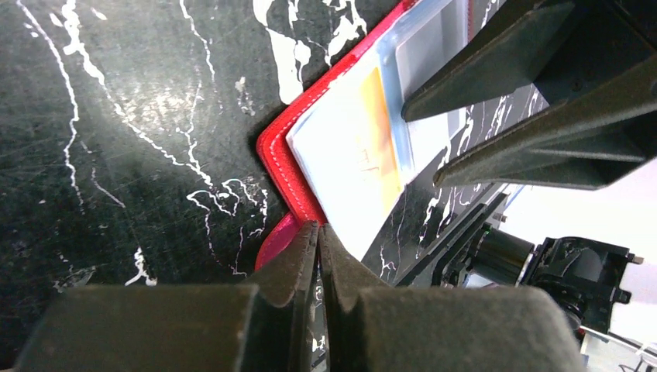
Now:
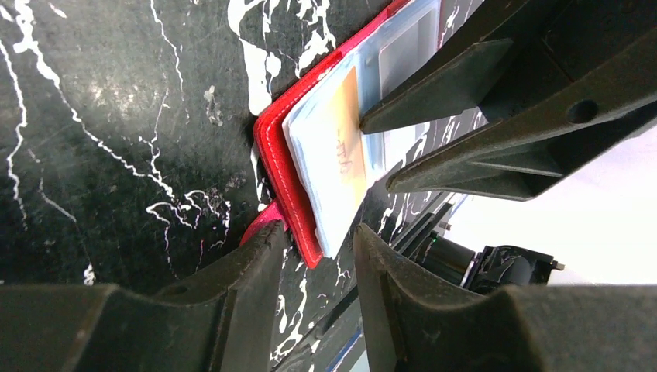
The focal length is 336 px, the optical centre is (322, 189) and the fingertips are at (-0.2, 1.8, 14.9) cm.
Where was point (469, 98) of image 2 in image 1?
[523, 75]
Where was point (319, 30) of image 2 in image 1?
[348, 15]
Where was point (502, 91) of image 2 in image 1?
[562, 62]
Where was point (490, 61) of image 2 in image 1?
[546, 32]
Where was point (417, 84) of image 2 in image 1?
[462, 64]
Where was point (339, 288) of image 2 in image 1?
[384, 280]
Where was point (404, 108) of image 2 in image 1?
[448, 92]
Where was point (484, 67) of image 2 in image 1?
[539, 39]
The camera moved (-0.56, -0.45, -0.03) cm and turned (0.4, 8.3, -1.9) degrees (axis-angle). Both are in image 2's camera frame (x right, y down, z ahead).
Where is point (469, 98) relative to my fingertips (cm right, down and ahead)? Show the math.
In image 1: (523, 75)
Lens distortion: small
With the camera's turn undone = (523, 75) rotated by (-0.4, -8.3, 1.9) degrees = (465, 91)
Shift in y = 91 - 98 = -7 px, too small to triangulate
Depth by eye ≈ 18.8 cm
Right of the camera = (x - centre x) * depth / focal length = (469 - 322) * 18.8 / 336 = 8.2 cm
Down from the camera = (y - centre y) * depth / focal length = (98 - 189) * 18.8 / 336 = -5.1 cm
From the fingertips = (right, down, depth) - fingertips = (8.2, -5.1, 18.8) - (-0.2, 1.8, 14.9) = (8.4, -6.9, 3.9) cm
Between the fingers? no
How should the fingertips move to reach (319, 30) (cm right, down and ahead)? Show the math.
In image 1: (348, 15)
Lens distortion: small
With the camera's turn undone = (348, 15) rotated by (-0.4, -8.3, 1.9) degrees = (305, 18)
Shift in x = 305 - 319 = -14 px
Pixels from centre = 305 - 322 = -17 px
Depth = (focal length * move right - pixels from centre * move ahead) / shift = (336 * (-0.56) - (-17) * (-0.03)) / (-14) = (-188.16 - 0.51) / (-14) = -188.67 / (-14) = 13.5 cm
Right of the camera = (x - centre x) * depth / focal length = (319 - 322) * 13.5 / 336 = -0.1 cm
Down from the camera = (y - centre y) * depth / focal length = (30 - 189) * 13.5 / 336 = -6.4 cm
From the fingertips = (right, down, depth) - fingertips = (-0.1, -6.4, 13.5) - (-0.2, 1.8, 14.9) = (0.1, -8.2, -1.4) cm
Between the fingers? no
